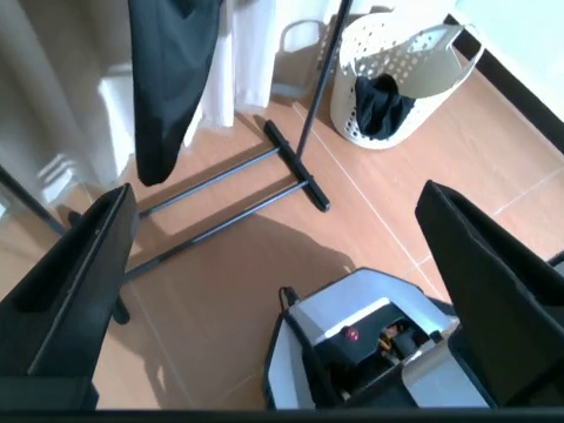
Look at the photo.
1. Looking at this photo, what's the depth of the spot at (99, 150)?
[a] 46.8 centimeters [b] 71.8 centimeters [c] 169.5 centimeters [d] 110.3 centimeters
[d]
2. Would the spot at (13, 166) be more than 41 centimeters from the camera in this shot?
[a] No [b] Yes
[b]
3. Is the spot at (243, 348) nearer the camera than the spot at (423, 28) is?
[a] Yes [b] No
[a]
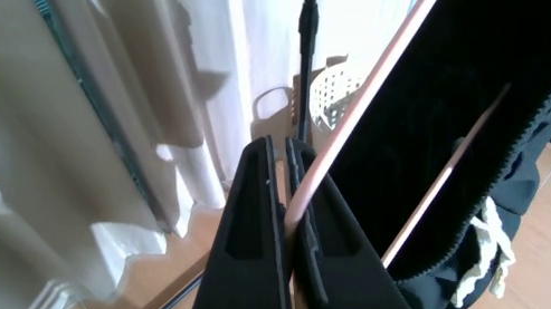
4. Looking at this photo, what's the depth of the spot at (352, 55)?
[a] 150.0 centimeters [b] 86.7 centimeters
[a]
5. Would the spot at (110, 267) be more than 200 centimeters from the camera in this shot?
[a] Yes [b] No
[b]
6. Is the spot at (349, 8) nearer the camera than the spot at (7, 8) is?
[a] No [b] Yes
[a]
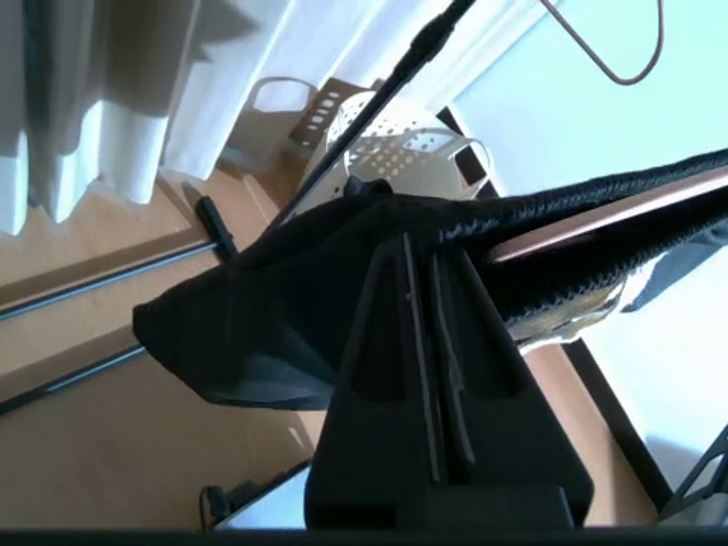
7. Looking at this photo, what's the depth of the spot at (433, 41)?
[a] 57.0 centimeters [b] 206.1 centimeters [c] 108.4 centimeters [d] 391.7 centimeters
[a]
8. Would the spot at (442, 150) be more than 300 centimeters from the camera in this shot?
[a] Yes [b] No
[b]
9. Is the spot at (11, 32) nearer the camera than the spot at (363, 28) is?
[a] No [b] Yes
[b]
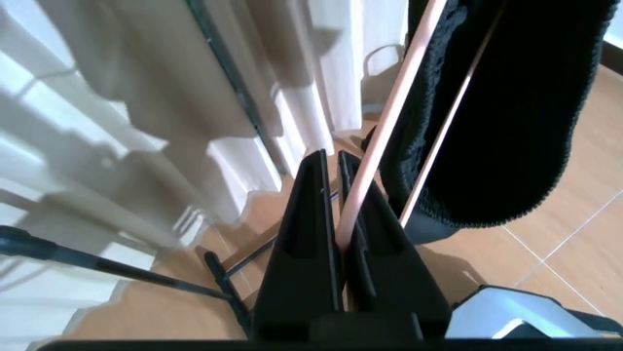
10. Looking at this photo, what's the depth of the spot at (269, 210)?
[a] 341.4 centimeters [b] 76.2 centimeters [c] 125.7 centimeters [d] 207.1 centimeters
[c]
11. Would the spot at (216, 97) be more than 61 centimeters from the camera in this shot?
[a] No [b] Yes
[b]
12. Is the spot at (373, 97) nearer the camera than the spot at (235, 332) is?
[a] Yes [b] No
[b]
